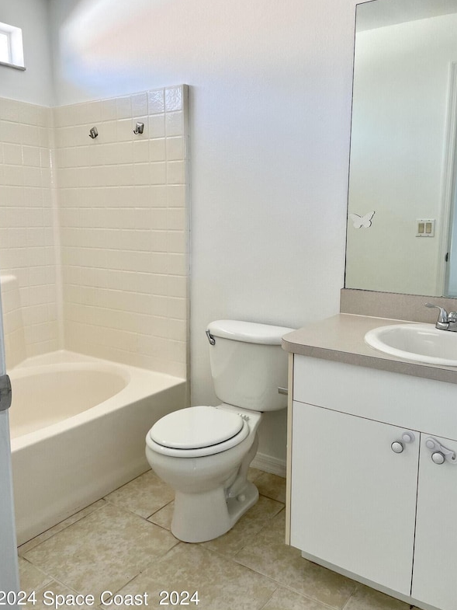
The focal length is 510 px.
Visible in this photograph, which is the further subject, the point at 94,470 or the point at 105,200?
the point at 105,200

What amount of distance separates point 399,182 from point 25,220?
2.08m

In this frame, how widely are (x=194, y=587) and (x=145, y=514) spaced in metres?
0.50

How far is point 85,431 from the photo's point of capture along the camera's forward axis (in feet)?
7.37

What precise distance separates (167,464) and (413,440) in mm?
878

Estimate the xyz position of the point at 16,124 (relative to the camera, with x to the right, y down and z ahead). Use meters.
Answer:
(-1.19, -1.01, 2.87)

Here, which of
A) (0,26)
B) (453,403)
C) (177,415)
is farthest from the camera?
(0,26)

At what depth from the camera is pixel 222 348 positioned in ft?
7.64

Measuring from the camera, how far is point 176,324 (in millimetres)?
2740

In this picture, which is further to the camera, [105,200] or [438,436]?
[105,200]

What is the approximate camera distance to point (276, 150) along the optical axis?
230 centimetres

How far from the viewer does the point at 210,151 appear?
2.49 meters

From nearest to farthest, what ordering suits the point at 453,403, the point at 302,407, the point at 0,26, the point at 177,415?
the point at 453,403, the point at 302,407, the point at 177,415, the point at 0,26

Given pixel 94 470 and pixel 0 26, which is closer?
pixel 94 470

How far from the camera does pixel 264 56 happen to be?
227 cm

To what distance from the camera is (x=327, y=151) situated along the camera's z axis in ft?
7.09

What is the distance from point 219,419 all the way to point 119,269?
119 centimetres

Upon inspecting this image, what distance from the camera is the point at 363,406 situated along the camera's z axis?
1591 millimetres

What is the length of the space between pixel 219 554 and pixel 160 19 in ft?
8.04

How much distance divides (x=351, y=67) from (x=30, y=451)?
1989mm

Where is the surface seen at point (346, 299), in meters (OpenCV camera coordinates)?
(0.50, -0.02, 2.18)

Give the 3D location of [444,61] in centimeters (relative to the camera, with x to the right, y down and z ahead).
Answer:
(79, -89, 186)

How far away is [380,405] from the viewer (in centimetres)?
156
